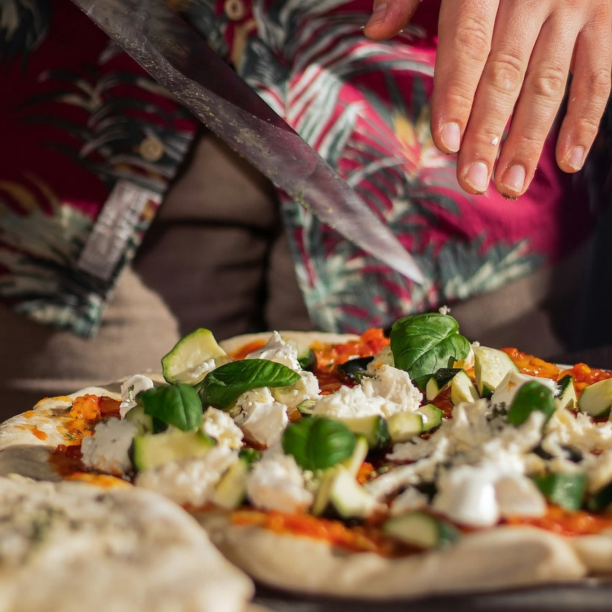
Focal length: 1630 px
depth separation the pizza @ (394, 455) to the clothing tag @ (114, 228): 236 millimetres
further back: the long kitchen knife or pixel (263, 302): pixel (263, 302)
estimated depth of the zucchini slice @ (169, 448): 711 millimetres
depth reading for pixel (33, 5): 973 millimetres
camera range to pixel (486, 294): 1036 millimetres
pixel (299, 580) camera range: 649 millimetres
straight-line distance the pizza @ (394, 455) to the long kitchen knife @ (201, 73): 243 millimetres
